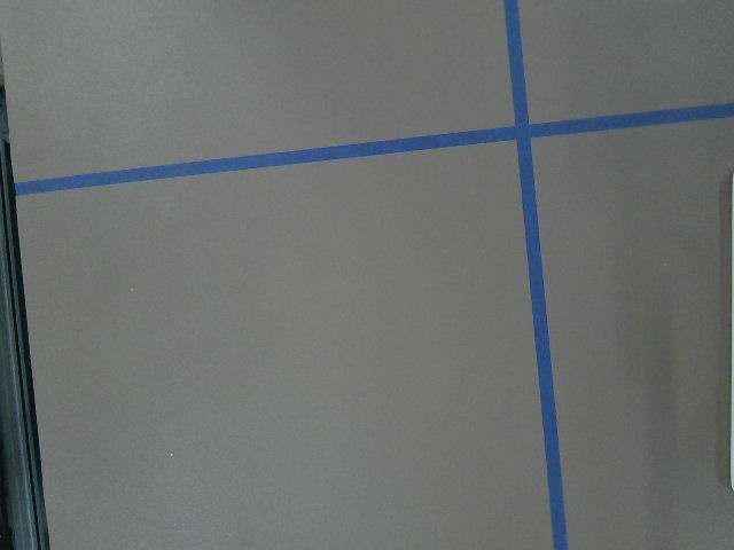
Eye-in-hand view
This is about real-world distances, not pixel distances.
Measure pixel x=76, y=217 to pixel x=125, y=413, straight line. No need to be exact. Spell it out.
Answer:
Sixteen centimetres
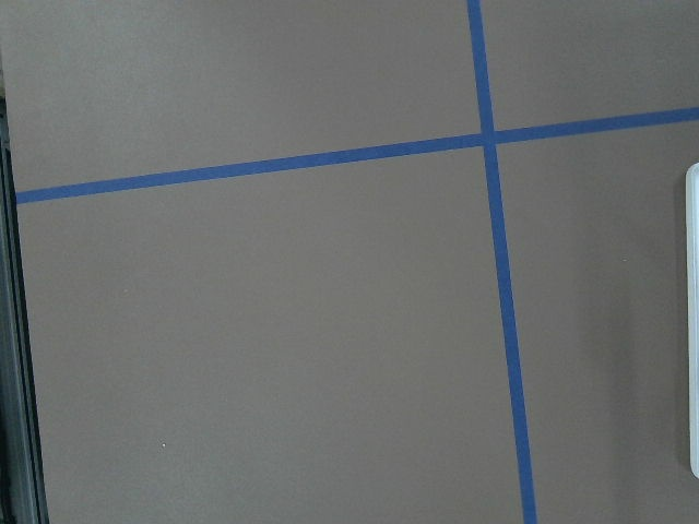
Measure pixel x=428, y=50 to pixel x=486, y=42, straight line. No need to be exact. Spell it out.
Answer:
Five centimetres
